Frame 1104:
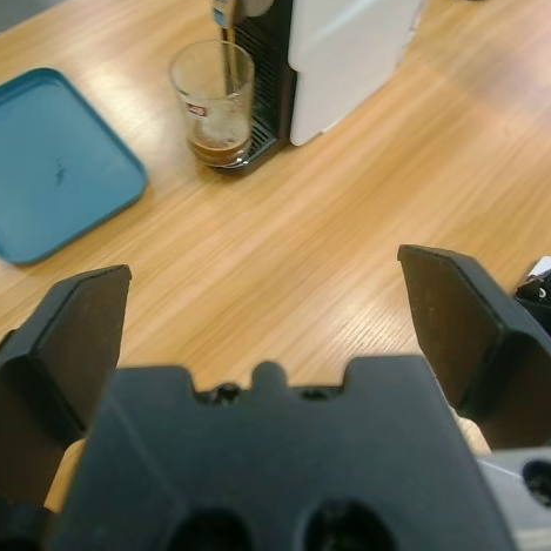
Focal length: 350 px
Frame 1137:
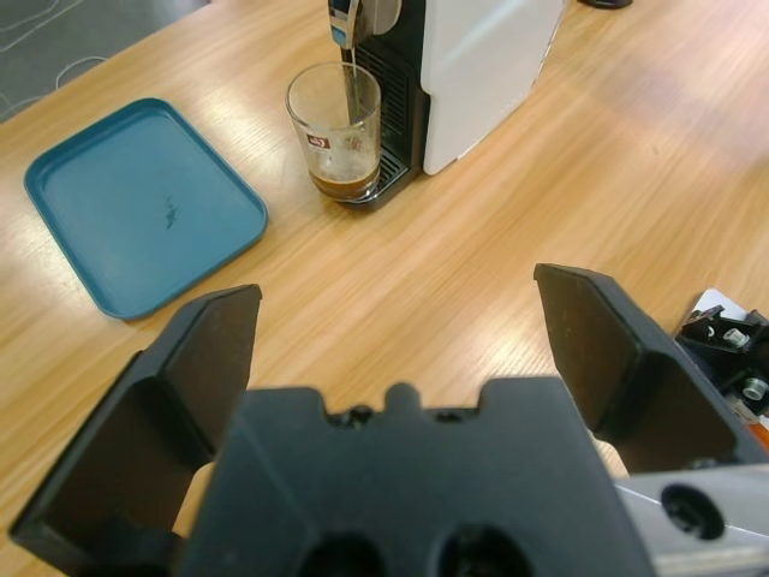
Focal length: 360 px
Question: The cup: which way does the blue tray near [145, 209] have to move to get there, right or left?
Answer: Right.

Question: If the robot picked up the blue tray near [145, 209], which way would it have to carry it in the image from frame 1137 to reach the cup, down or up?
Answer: Up.

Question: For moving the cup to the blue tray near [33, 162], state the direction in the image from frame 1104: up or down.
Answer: Down.

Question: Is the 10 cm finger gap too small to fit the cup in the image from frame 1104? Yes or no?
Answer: No.

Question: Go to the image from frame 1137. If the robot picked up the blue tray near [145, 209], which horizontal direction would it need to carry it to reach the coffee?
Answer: Right.

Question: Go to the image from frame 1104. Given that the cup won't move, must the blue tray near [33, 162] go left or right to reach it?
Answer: Right.

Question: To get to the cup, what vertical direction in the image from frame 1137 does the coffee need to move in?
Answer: Up.

